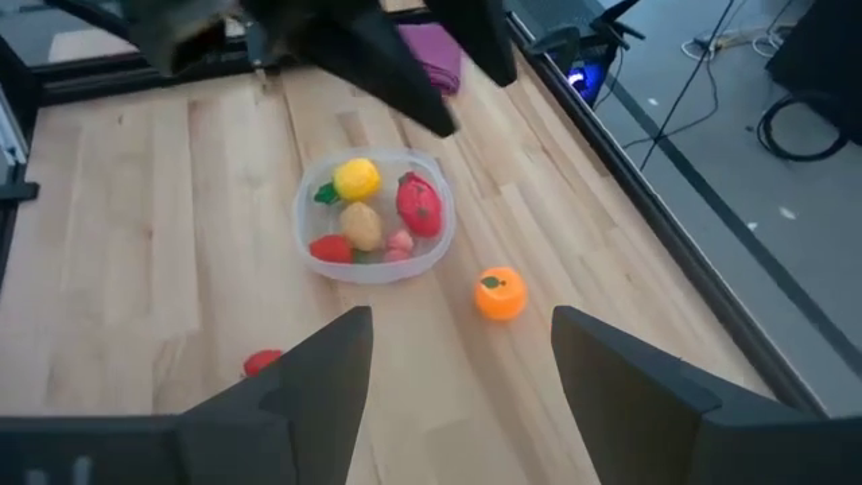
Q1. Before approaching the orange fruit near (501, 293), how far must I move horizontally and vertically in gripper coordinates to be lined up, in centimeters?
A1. right 6.2, then down 14.0

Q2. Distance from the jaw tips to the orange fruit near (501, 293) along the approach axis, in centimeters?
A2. 29.2

